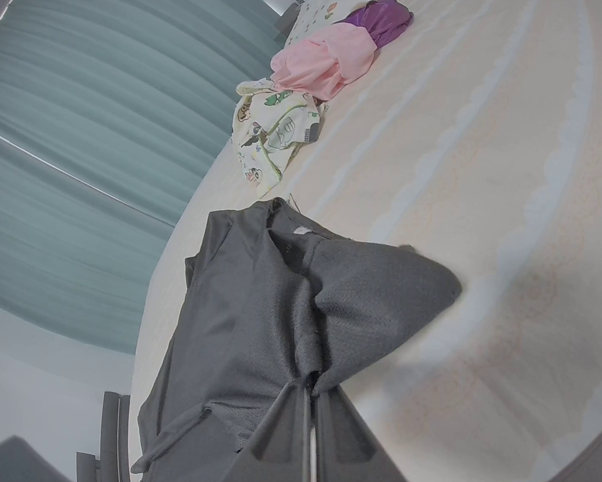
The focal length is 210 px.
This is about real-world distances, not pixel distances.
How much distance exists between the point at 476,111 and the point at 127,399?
2.59m

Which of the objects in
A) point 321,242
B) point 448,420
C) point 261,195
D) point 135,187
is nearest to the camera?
point 448,420

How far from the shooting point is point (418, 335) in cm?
9.0

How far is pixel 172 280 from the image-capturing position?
0.60 meters

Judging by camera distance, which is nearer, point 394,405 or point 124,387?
point 394,405

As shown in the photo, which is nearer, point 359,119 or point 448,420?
point 448,420

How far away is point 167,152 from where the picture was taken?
132.6cm

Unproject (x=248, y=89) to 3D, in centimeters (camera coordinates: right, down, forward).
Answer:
(-9.2, -26.9, 33.6)

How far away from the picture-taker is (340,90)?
0.31 m

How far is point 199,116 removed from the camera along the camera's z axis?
1.32 meters

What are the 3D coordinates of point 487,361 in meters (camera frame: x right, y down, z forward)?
(0.080, 0.049, 0.064)

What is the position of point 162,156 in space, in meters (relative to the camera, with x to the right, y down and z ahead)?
(-0.966, -0.613, 1.320)

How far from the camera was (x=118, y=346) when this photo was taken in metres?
1.73

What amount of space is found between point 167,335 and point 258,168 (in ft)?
1.41

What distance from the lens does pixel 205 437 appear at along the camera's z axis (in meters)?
0.15

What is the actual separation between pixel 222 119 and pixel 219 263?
147.5 cm

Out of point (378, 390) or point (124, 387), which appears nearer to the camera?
point (378, 390)

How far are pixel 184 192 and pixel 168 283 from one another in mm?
1055

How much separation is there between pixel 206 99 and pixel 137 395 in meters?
1.69

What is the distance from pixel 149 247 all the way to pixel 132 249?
147mm

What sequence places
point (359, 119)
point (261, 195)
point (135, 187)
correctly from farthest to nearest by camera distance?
point (135, 187), point (261, 195), point (359, 119)

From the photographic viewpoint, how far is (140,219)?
1433mm

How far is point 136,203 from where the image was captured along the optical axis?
1365 millimetres
